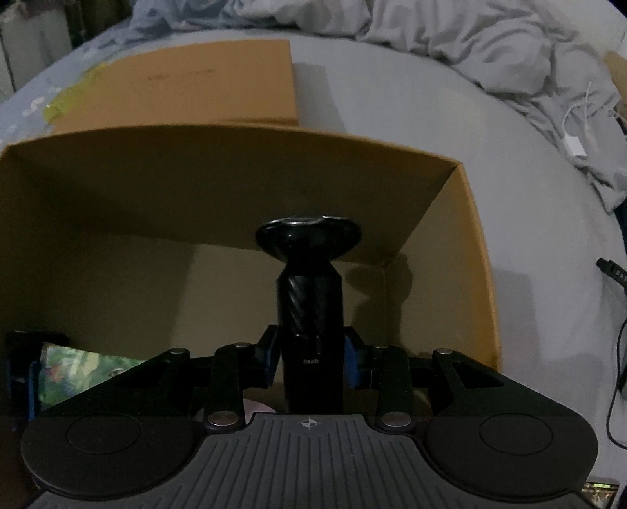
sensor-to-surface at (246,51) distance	30 centimeters
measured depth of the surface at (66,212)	17 centimeters
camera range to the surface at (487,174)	30 centimeters
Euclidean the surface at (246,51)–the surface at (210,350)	35 centimeters
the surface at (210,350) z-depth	17 centimeters
